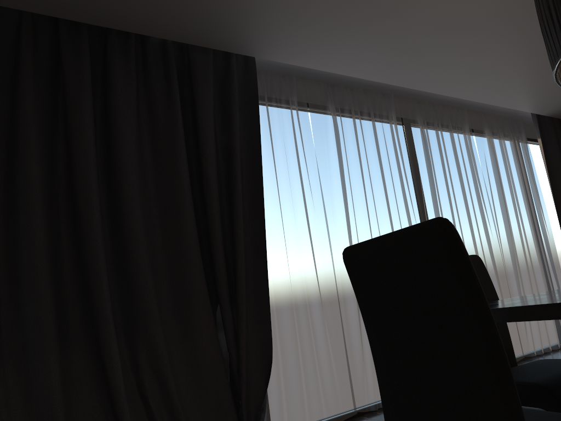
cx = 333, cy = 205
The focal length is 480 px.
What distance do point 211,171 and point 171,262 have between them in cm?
63

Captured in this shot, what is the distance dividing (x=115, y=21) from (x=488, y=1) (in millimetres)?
2181

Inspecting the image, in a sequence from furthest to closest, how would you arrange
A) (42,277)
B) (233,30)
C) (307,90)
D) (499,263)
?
(499,263) > (307,90) > (233,30) > (42,277)

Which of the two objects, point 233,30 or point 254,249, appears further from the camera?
point 254,249

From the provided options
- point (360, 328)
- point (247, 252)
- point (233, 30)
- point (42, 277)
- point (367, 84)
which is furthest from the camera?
point (367, 84)

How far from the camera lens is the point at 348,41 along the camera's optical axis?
318 cm

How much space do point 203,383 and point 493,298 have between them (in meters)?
1.71

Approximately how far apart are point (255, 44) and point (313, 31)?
38 cm

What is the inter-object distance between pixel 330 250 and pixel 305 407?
44.5 inches

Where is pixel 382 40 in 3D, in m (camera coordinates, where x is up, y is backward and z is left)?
(1.11, -3.24, -0.33)

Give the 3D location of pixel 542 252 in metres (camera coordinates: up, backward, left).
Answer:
(-0.53, -5.49, -2.38)

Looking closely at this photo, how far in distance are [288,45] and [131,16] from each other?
3.12 feet

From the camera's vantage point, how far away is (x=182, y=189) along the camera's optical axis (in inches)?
115

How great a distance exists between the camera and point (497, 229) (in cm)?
509

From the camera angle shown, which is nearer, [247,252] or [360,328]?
[247,252]

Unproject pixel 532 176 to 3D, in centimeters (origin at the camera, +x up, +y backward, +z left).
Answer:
(34, -570, -236)

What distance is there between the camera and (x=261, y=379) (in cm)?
300

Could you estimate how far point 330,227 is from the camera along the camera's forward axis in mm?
3783

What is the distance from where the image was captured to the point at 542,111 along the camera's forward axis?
16.8 feet

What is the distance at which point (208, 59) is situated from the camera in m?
3.24

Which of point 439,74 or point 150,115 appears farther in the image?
point 439,74

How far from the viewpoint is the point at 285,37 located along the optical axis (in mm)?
3024

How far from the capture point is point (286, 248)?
3553 mm
